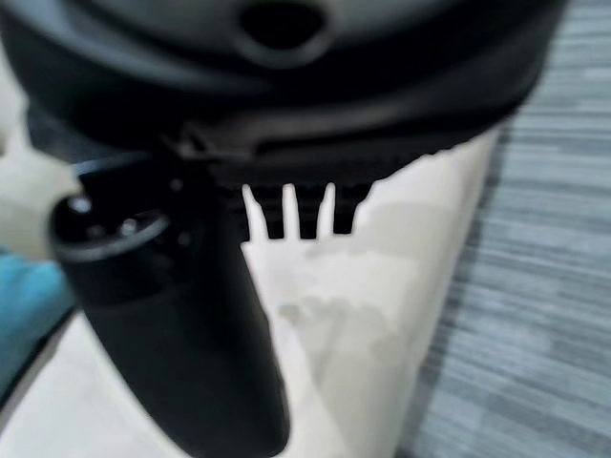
Between the surface at [435, 249] and the surface at [350, 202], the greater distance from the camera belongs to the surface at [435, 249].
The real-world distance between the surface at [350, 202] and the surface at [116, 372] is approximately 96 mm.
Looking at the surface at [280, 322] and the surface at [95, 316], the camera sits closer to the surface at [95, 316].
The nearer to the camera, of the surface at [116, 372] and the surface at [364, 101], is the surface at [364, 101].
